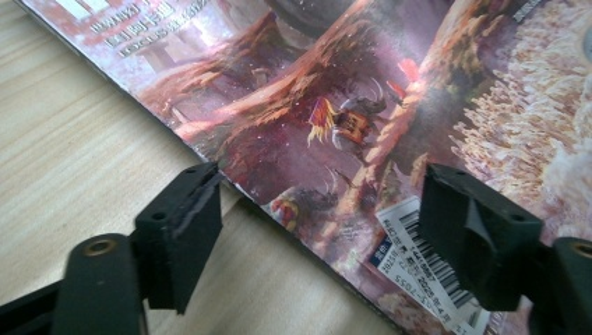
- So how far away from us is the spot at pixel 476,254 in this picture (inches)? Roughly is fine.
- Depth: 3 in.
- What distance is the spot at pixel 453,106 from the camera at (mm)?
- Roughly 124 mm.
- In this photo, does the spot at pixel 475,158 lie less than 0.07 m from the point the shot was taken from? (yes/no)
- No
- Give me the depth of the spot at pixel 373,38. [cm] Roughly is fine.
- Close to 14 cm.
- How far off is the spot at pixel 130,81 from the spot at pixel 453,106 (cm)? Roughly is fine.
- About 12 cm apart.
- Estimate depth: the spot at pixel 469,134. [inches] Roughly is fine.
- Depth: 5 in.
